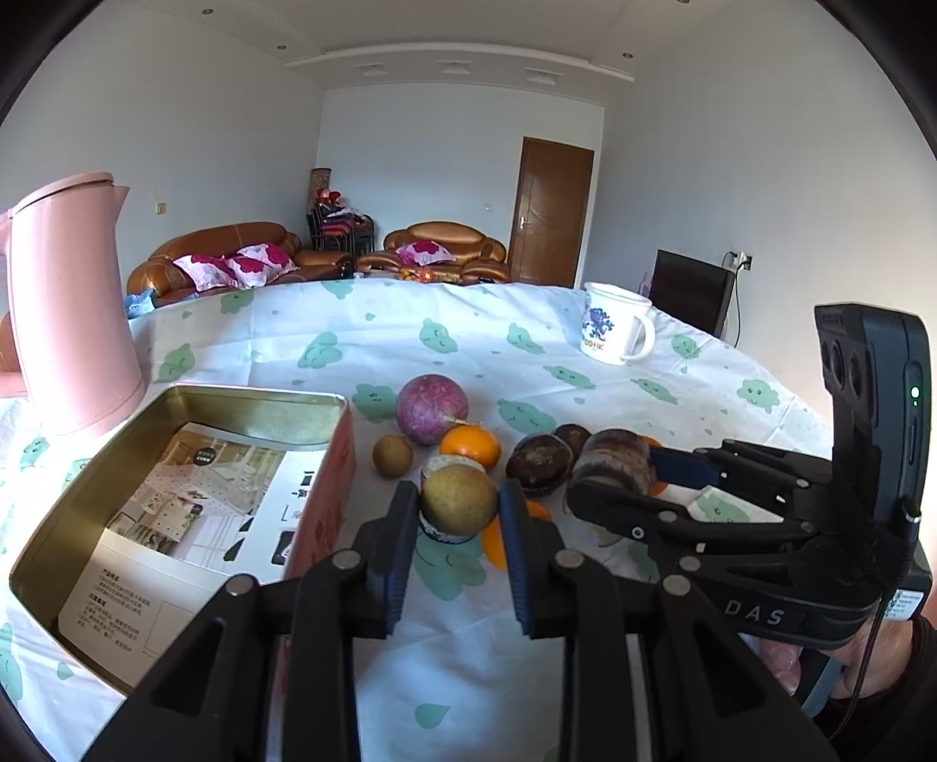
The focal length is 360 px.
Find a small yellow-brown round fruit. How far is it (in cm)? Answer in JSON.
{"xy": [458, 497], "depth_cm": 11.3}
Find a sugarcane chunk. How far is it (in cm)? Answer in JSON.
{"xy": [611, 462], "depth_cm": 14.9}
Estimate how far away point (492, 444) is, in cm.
22.9
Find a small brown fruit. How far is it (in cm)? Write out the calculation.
Location: (392, 456)
Edges: (392, 435), (392, 479)
Size in pixels = 479 − 435 = 44 px
Actual size ≈ 2.8 cm
Distance = focal length × actual size / size in pixels = 360 × 2.8 / 44 = 22.9 cm
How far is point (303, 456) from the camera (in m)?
0.23
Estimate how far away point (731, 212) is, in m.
1.28
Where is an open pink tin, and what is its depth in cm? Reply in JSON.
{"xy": [175, 504], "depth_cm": 16.6}
